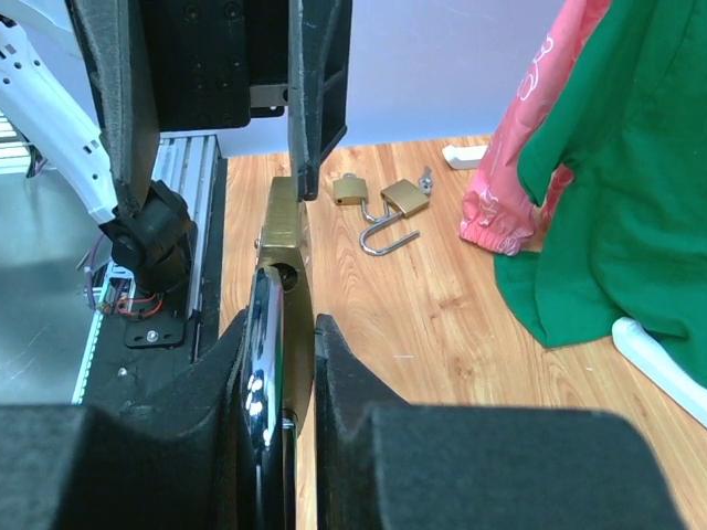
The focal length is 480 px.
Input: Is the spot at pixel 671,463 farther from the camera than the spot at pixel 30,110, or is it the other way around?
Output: The spot at pixel 671,463.
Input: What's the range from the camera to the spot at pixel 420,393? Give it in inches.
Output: Approximately 20.4 in.
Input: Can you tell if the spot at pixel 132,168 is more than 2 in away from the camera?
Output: Yes.
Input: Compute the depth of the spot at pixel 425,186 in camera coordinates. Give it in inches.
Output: Approximately 28.2 in.
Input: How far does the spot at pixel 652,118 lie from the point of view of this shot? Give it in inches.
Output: Approximately 16.6 in.
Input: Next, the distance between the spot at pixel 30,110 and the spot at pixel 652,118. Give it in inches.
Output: Approximately 21.6 in.
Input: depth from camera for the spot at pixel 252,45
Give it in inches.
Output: Approximately 7.2 in.
